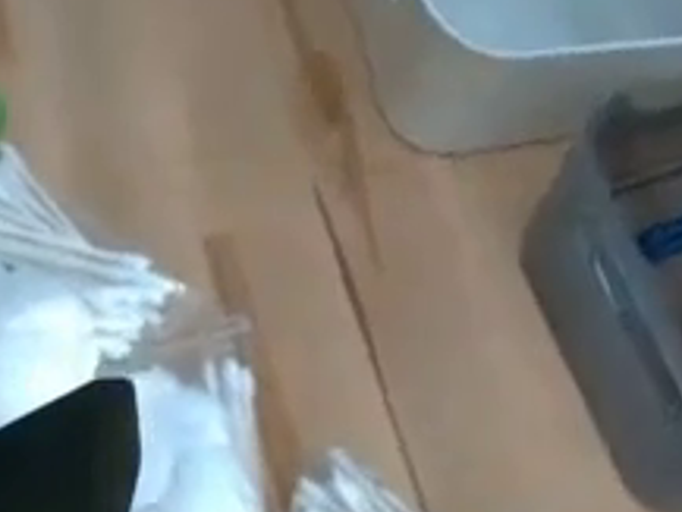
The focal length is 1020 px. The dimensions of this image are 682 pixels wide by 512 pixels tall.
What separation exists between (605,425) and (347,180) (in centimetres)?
12.6

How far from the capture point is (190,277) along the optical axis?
1.144ft

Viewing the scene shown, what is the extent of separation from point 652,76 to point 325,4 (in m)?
0.13

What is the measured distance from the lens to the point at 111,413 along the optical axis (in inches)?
3.95

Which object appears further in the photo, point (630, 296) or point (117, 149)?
point (117, 149)

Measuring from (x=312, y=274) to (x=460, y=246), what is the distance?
56 mm

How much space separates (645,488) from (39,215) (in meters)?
0.22

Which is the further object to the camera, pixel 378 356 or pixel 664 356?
pixel 378 356

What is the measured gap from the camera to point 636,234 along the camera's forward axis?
38.5 centimetres

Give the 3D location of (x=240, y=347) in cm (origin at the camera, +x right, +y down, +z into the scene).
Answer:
(-3.2, 3.0, 34.0)

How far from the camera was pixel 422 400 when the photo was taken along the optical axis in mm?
348

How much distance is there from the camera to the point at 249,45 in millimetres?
388

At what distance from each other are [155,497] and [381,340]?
0.320 feet

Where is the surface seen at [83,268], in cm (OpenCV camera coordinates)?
(-7.9, 0.4, 32.4)

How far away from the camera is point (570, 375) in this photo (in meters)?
0.36

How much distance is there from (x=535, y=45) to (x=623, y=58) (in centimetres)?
9.3

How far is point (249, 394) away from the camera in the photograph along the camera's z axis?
0.33m

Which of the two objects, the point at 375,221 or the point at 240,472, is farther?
the point at 375,221

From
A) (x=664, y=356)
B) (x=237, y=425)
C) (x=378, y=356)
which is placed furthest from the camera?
(x=378, y=356)

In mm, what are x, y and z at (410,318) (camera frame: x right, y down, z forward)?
(25, 22, 359)

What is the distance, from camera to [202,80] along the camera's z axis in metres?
0.38

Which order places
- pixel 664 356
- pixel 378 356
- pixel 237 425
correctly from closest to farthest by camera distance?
pixel 664 356
pixel 237 425
pixel 378 356

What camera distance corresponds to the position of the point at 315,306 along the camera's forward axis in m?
0.35
